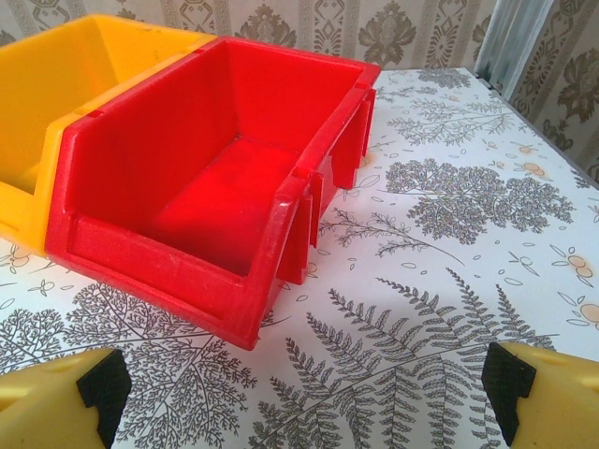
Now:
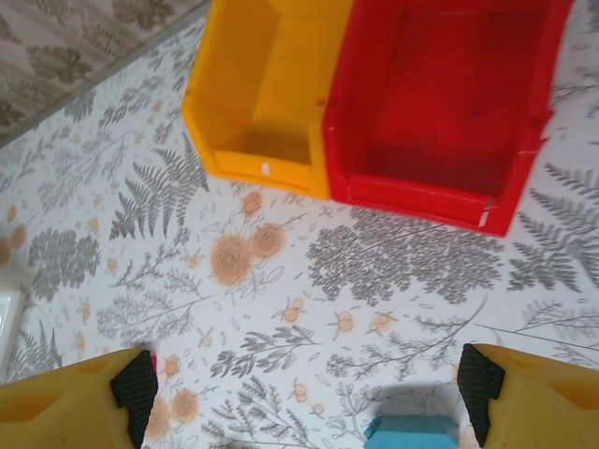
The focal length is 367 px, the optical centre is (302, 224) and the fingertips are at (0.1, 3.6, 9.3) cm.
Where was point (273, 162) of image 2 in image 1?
out of view
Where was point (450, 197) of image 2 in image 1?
[193, 269]
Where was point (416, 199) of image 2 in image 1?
[153, 268]
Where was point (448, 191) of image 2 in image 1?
[192, 259]
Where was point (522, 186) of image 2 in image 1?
[276, 260]
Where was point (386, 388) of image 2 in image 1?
out of view
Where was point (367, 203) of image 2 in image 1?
[87, 263]
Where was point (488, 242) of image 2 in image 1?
[238, 371]
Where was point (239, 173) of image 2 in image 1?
out of view
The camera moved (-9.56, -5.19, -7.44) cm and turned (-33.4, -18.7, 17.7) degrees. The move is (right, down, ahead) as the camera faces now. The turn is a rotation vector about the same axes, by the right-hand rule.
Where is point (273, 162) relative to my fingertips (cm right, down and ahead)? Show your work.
Same point in image 1: out of view, so can't triangulate
Depth by eye ≈ 28.3 cm
Right of the camera = (x - centre x) × depth / focal length = (273 - 302) × 28.3 / 367 = -2.2 cm
Down from the camera = (y - centre y) × depth / focal length = (162 - 224) × 28.3 / 367 = -4.8 cm
From the fingertips = (right, down, depth) - fingertips = (-2.2, -4.8, 28.3) - (0.1, 3.6, 9.3) = (-2.3, -8.4, 19.0) cm
Between the fingers? no
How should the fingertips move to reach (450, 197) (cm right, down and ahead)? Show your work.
Same point in image 1: (193, 269)
Lens distortion: small
Without the rotation = (193, 269) rotated by (33.4, 18.7, -17.7) degrees = (298, 61)
Parallax in x = 298 - 450 = -152 px
Pixels from centre = 298 - 302 = -4 px
Depth = (focal length × move right - pixels from centre × move ahead) / parallax = (367 × (-9.56) - (-4) × (-7.44)) / (-152) = (-3508.52 - 29.76) / (-152) = -3538.28 / (-152) = 23.3 cm
Right of the camera = (x - centre x) × depth / focal length = (450 - 302) × 23.3 / 367 = 9.4 cm
Down from the camera = (y - centre y) × depth / focal length = (197 - 224) × 23.3 / 367 = -1.7 cm
From the fingertips = (right, down, depth) - fingertips = (9.4, -1.7, 23.3) - (0.1, 3.6, 9.3) = (9.3, -5.3, 14.0) cm
Between the fingers? no
